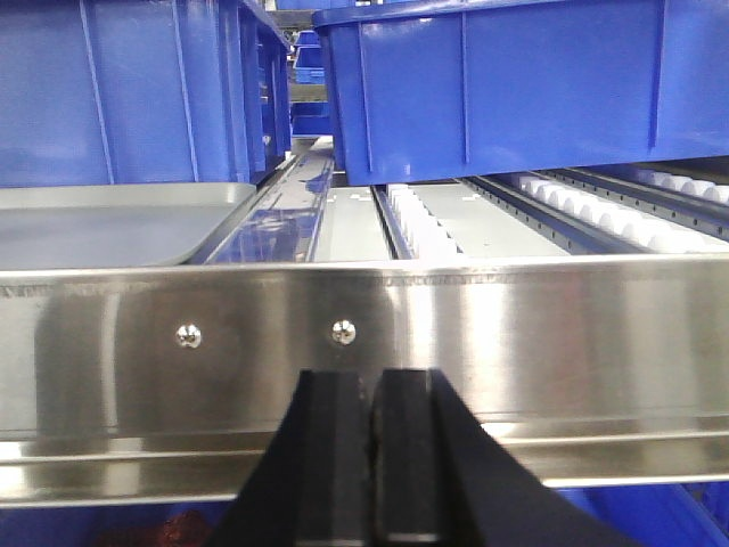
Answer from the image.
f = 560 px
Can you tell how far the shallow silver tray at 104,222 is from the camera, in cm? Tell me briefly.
In camera coordinates, the shallow silver tray at 104,222 has a depth of 37.8 cm.

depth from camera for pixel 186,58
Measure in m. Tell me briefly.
Pixel 186,58 sits 0.427 m from the camera.

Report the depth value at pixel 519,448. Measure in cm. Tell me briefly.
Pixel 519,448 is at a depth of 21.9 cm.

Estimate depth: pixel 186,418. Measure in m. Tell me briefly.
Along the camera's viewing axis, pixel 186,418 is 0.212 m out.

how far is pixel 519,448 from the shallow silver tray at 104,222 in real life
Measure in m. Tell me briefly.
The real-world distance between the shallow silver tray at 104,222 and pixel 519,448 is approximately 0.299 m.

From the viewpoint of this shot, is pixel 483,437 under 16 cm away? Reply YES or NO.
YES

